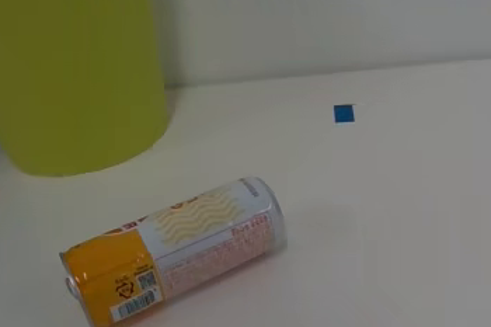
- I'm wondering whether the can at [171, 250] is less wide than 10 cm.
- yep
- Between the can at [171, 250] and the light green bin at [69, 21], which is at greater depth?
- the light green bin
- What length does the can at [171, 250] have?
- 13 cm
